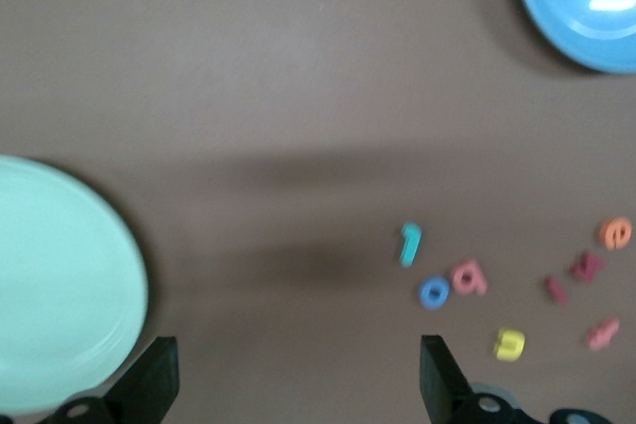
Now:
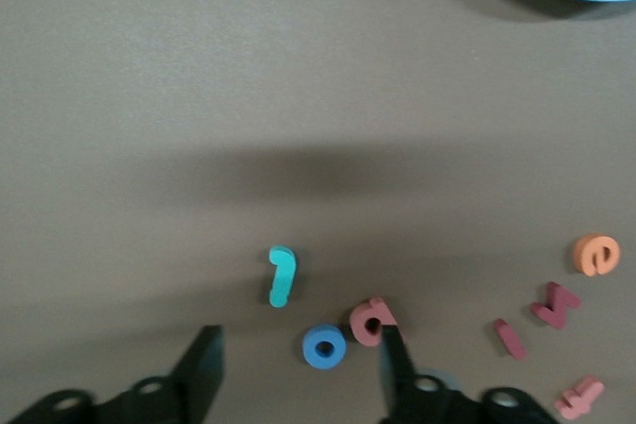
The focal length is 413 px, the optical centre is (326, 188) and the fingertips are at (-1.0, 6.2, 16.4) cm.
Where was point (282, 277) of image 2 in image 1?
[410, 245]
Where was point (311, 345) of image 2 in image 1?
[426, 292]
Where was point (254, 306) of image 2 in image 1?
[389, 265]
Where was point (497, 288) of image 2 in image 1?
[548, 254]
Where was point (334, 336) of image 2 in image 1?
[441, 285]
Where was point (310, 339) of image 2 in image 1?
[425, 287]
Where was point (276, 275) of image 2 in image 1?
[406, 243]
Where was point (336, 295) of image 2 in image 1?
[443, 257]
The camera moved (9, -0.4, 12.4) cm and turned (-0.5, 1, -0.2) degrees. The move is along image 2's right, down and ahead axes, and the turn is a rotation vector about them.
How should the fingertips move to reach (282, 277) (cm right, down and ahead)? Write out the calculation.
In image 1: (410, 245)
Lens distortion: small
With the camera's turn undone = (410, 245) rotated by (0.5, -1, 0.2) degrees = (402, 241)
Parallax in x = 402 - 282 = 120 px
Pixels from centre = 402 - 326 = 76 px
Depth = (focal length * move right - pixels from centre * move ahead) / parallax = (413 * 9 - 76 * 12.4) / 120 = (3717 - 942.4) / 120 = 2774.6 / 120 = 23.1 cm
Right of the camera = (x - centre x) * depth / focal length = (282 - 326) * 23.1 / 413 = -2.5 cm
Down from the camera = (y - centre y) * depth / focal length = (277 - 188) * 23.1 / 413 = 5.0 cm
Offset = (right, down, depth) - fingertips = (-2.5, 5.0, 23.1) - (-1.0, 6.2, 16.4) = (-1.5, -1.2, 6.7) cm
Between the fingers? no
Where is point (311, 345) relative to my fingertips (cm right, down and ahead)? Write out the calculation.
In image 1: (426, 292)
Lens distortion: small
With the camera's turn undone = (426, 292) rotated by (0.5, -1, 0.2) degrees = (418, 288)
Parallax in x = 418 - 311 = 107 px
Pixels from centre = 418 - 326 = 92 px
Depth = (focal length * move right - pixels from centre * move ahead) / parallax = (413 * 9 - 92 * 12.4) / 107 = (3717 - 1140.8) / 107 = 2576.2 / 107 = 24.1 cm
Right of the camera = (x - centre x) * depth / focal length = (311 - 326) * 24.1 / 413 = -0.9 cm
Down from the camera = (y - centre y) * depth / focal length = (345 - 188) * 24.1 / 413 = 9.2 cm
Offset = (right, down, depth) - fingertips = (-0.9, 9.2, 24.1) - (-1.0, 6.2, 16.4) = (0.1, 3.0, 7.7) cm
Between the fingers? no
